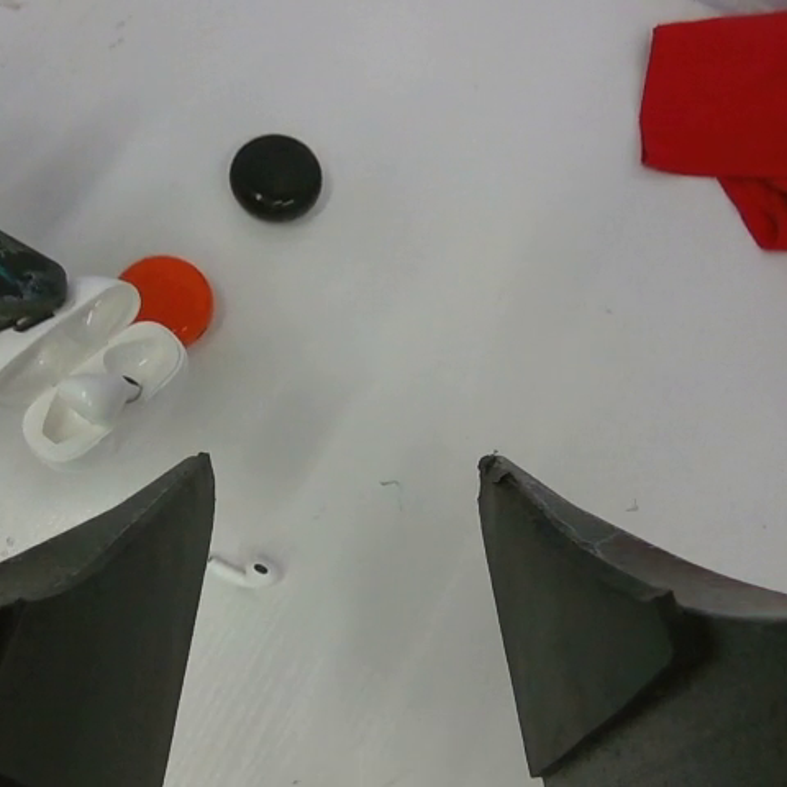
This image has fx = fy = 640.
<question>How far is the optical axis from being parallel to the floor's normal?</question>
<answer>19 deg</answer>
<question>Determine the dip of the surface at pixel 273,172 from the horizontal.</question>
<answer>2 deg</answer>
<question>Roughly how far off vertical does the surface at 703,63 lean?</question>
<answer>68 deg</answer>
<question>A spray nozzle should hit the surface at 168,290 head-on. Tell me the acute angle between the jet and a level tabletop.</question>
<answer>89 deg</answer>
